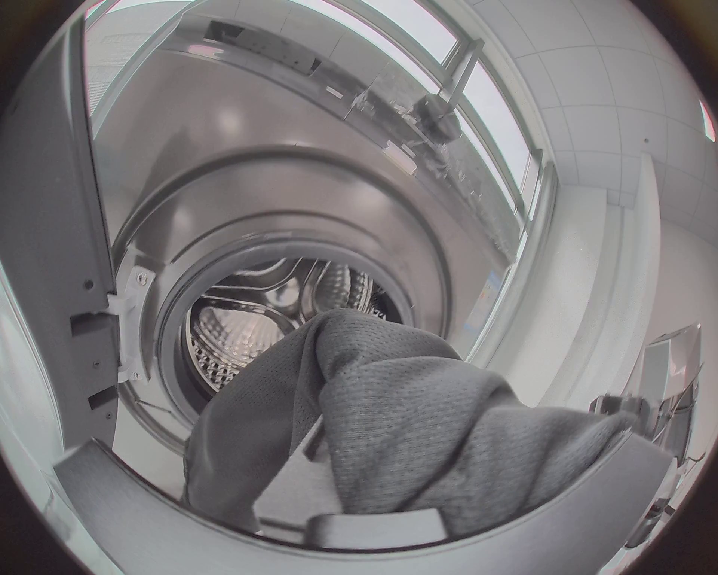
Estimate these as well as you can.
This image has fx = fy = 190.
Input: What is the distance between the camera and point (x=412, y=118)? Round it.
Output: Around 15 centimetres.
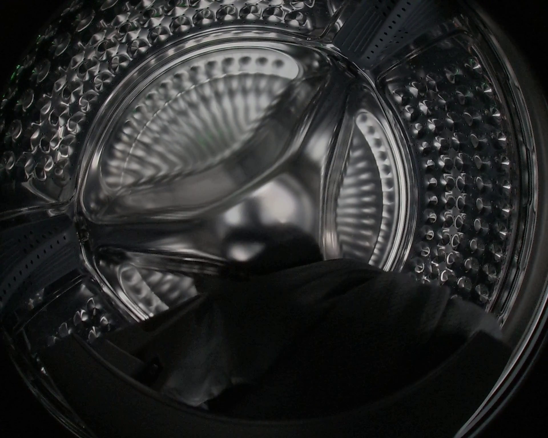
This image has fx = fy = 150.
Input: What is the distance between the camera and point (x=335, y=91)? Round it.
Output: Around 14 centimetres.
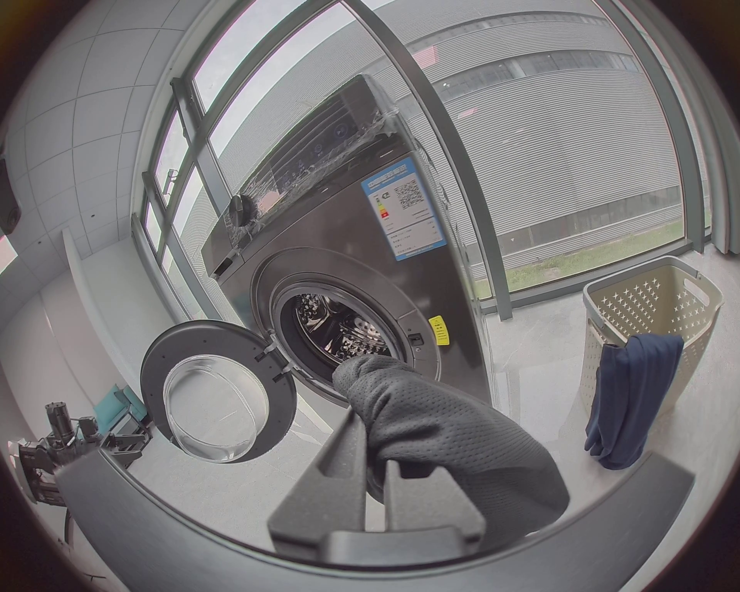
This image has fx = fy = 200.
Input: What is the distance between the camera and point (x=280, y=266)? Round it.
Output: Around 36 centimetres.
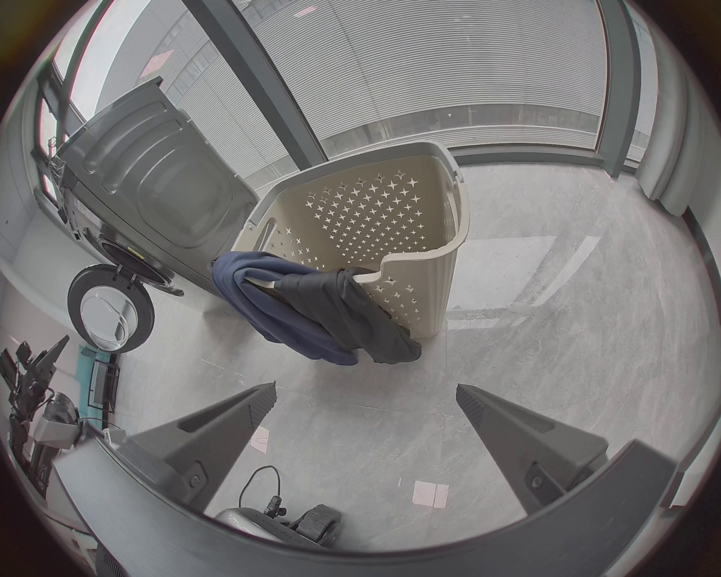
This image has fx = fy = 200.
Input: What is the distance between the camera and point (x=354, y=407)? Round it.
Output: Around 45 centimetres.
